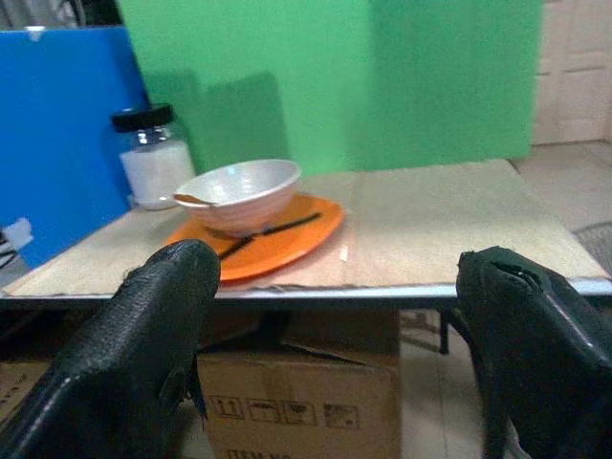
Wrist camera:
Query: Work out how far the spot at (x=265, y=208) is from the spoon at (x=191, y=199). Roughly is fine. Reply in plain English.
Result: Estimated: 4 inches.
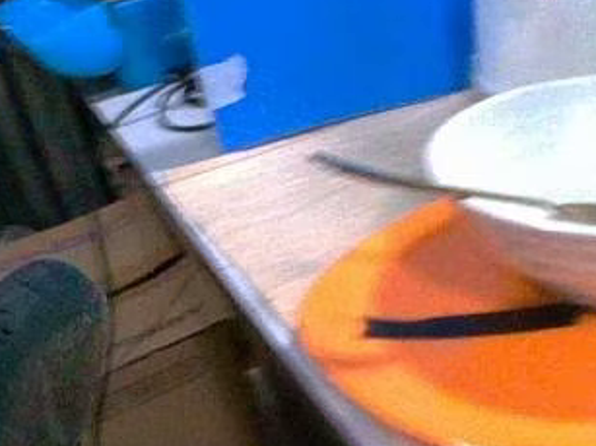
Query: Work out how far the spot at (x=10, y=386) is from the spot at (x=484, y=441). Roughly is fine. Reply in plain English.
Result: Estimated: 9 inches.
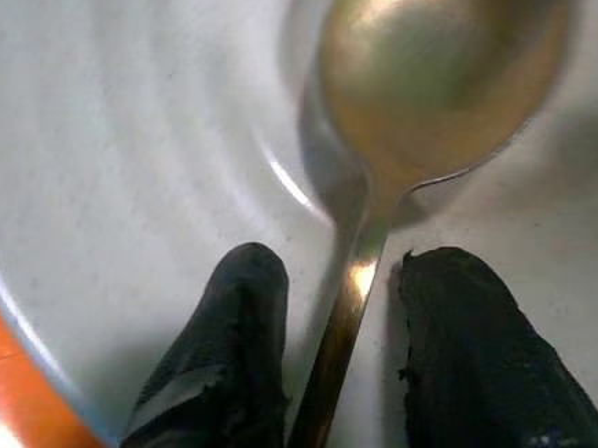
Query: Work out how far the spot at (x=311, y=155) is from the spot at (x=539, y=445). Roughly is fine. Reply in plain English.
Result: Estimated: 3 inches.
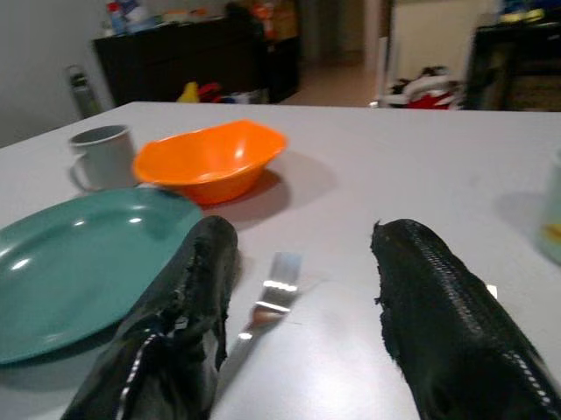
Query: Work out how far the fork at (x=273, y=298) is from the spot at (x=244, y=351). Roughly is fine. Reply in plain English.
Result: Estimated: 2 inches.
